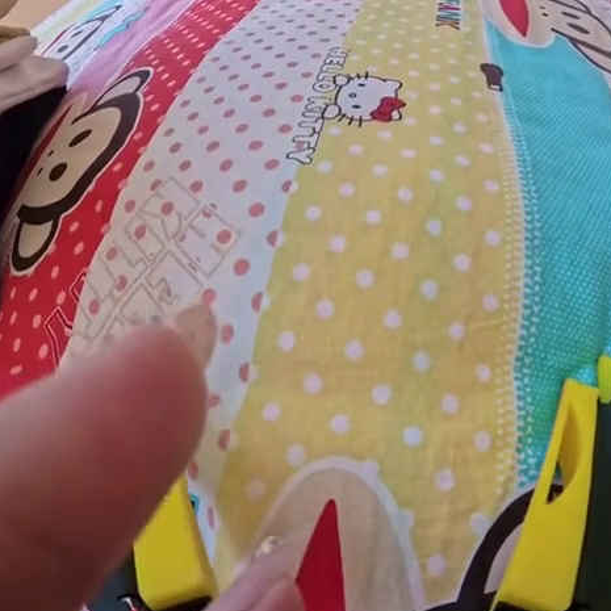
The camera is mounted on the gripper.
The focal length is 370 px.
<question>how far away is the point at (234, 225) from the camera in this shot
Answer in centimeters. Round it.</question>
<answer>Roughly 16 cm</answer>
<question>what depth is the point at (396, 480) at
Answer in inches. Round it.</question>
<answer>Roughly 4 in</answer>
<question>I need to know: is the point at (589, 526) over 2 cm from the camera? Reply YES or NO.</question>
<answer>YES</answer>
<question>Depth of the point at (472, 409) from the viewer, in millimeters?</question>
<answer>Roughly 107 mm</answer>
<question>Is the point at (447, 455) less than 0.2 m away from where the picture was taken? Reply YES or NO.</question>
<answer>YES</answer>
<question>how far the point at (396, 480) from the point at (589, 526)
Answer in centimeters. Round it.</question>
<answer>Roughly 6 cm</answer>
